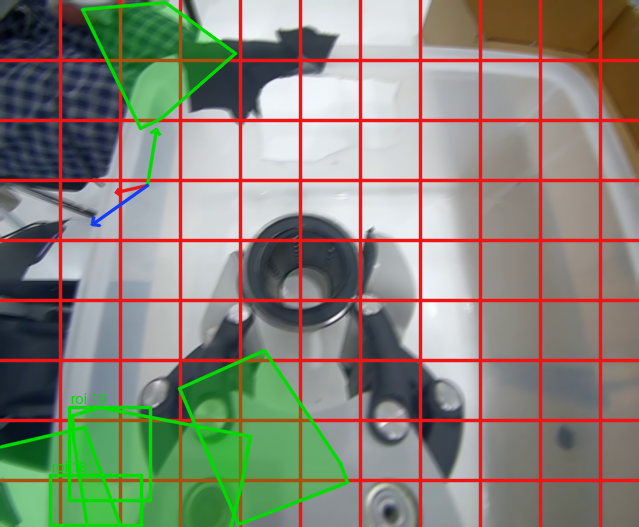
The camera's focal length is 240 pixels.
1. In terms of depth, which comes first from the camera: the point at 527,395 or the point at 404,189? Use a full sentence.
Depth-wise, of the point at 527,395 and the point at 404,189, the nearer is the point at 527,395.
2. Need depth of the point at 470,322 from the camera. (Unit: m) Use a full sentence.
Looking through the camera, the point at 470,322 is about 0.157m away.
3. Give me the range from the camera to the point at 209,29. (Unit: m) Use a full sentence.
The estimated depth of the point at 209,29 from the camera is 0.259m.
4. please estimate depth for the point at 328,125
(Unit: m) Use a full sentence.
Relative to the camera, the point at 328,125 sits at a depth of 0.128m.
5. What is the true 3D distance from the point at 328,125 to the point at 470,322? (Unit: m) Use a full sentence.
The point at 328,125 and the point at 470,322 are 0.156m apart.
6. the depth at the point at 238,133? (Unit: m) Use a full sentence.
The camera sees the point at 238,133 at a depth of 0.134m.
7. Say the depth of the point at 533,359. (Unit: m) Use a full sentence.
Relative to the camera, the point at 533,359 sits at a depth of 0.111m.
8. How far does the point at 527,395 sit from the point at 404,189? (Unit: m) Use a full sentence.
The distance of the point at 404,189 from the point at 527,395 is about 0.147m.
